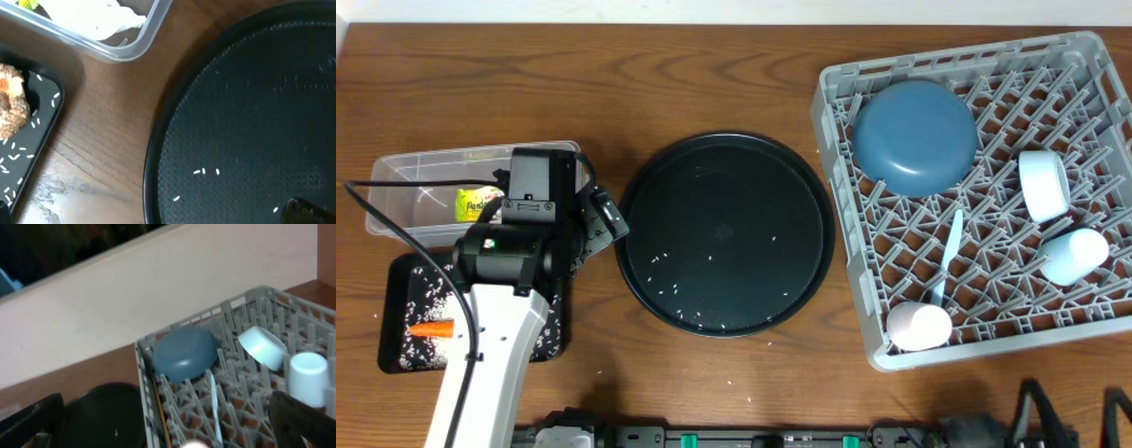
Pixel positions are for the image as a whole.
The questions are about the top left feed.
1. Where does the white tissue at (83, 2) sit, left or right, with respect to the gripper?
left
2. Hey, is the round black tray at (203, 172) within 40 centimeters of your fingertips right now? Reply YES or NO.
YES
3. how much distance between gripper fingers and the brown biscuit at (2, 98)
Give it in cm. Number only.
19.7
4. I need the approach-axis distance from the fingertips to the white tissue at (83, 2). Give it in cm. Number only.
19.0
